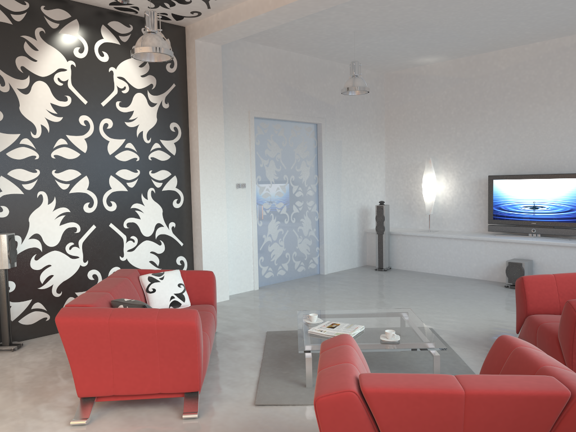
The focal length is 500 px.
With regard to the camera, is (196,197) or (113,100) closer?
(113,100)

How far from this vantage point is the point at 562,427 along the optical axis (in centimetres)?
190

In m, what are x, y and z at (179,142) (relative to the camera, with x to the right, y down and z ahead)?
(-1.36, -0.92, 6.23)

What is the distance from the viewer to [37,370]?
4216 millimetres

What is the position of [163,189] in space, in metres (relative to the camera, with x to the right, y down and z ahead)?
(-1.52, -0.33, 6.09)

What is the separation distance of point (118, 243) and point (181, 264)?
892 millimetres

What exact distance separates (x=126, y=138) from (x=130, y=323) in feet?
10.0

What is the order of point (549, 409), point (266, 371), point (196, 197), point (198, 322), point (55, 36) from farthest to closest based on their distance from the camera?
point (196, 197)
point (55, 36)
point (266, 371)
point (198, 322)
point (549, 409)

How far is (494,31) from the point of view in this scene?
672 centimetres

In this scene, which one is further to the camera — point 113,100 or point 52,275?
point 113,100

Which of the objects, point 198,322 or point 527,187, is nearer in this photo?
point 198,322

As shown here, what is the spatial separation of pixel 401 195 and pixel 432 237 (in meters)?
1.31

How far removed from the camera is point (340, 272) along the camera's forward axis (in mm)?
8385

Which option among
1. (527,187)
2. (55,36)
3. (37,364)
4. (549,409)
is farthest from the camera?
(527,187)

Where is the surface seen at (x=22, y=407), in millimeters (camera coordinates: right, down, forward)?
(-1870, 1348, 3510)

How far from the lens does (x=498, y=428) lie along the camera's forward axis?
6.27 ft

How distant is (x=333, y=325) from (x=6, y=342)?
3.13 meters

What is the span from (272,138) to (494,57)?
146 inches

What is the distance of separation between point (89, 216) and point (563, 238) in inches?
244

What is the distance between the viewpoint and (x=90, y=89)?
214 inches

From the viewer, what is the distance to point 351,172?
8.66 meters

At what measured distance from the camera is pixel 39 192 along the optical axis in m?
5.10

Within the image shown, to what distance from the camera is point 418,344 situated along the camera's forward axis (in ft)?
12.4
